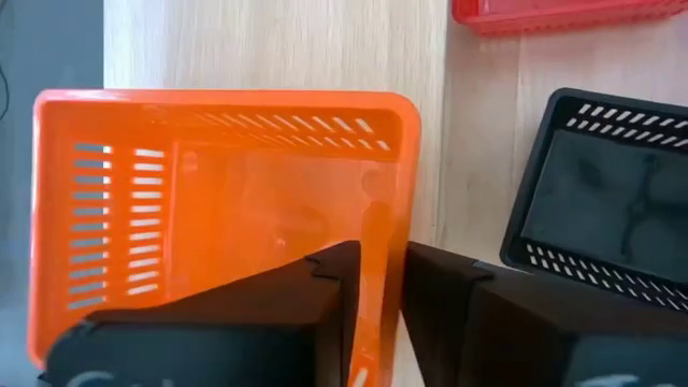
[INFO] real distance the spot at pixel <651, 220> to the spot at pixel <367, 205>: 0.208 meters
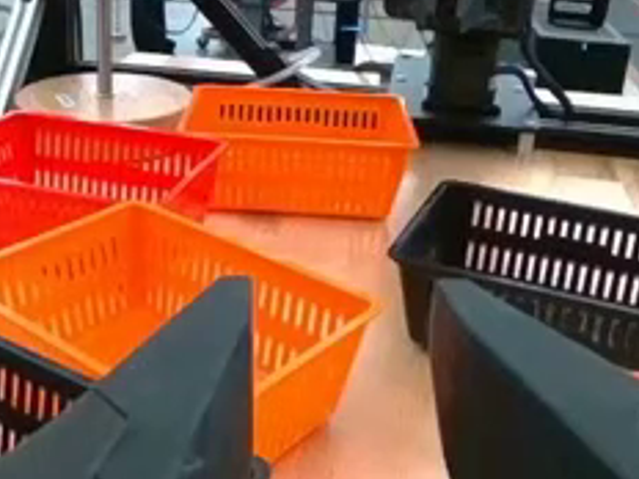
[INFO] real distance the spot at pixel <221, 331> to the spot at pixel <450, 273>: 0.335 meters
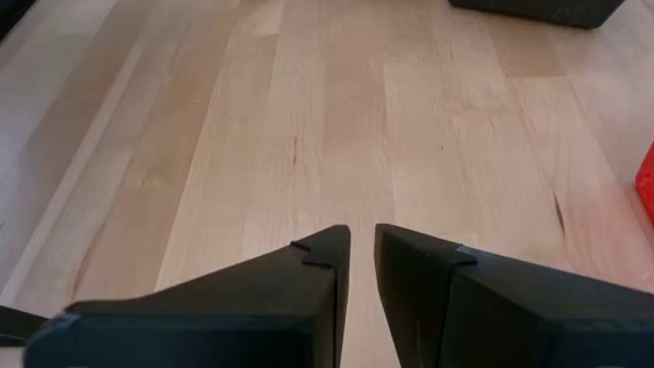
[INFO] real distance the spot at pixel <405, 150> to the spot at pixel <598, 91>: 0.158 meters
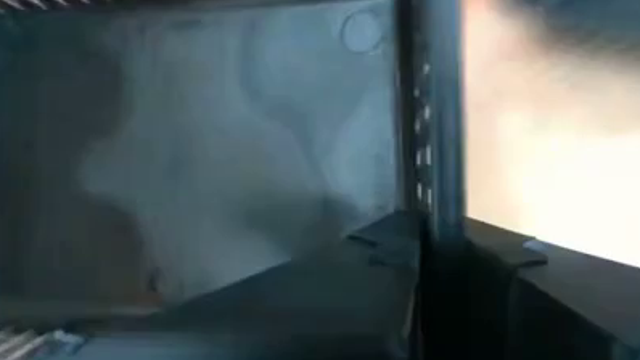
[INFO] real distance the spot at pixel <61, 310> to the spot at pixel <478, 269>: 0.197 meters
